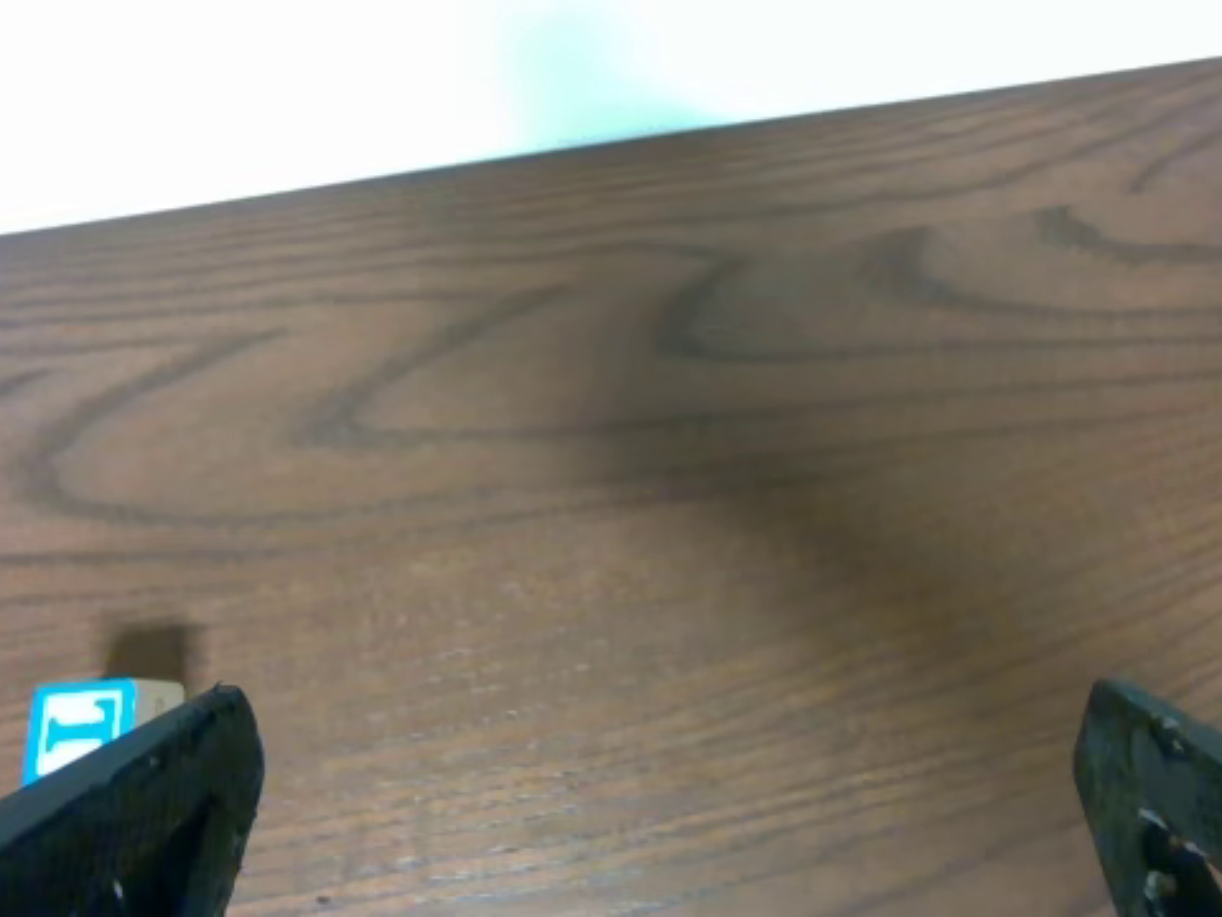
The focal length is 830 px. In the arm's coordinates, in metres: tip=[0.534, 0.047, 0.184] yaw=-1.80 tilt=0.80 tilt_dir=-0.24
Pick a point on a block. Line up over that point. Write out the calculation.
Block: pixel (85, 711)
Spot straight below the gripper: (645, 768)
Offset right in the picture ≈ -0.167 m
Offset up in the picture ≈ 0.013 m
Picture right, in the arm's axes = (cos(yaw), sin(yaw)) = (cos(-1.80), sin(-1.80)) = (-0.227, -0.974)
Picture up, in the arm's axes = (-sin(yaw), cos(yaw)) = (0.974, -0.227)
Move = offset right × picture right + offset up × picture up = -0.167 × (-0.227, -0.974) + 0.013 × (0.974, -0.227) = (0.051, 0.160) m
New position = tip + move = (0.534, 0.047) + (0.051, 0.160) = (0.585, 0.207) m
Length of the move = √(0.051² + 0.160²) = 0.168 m
Lined up before the move (within 0.02 m)? 0.168 ≥ 0.02, so no
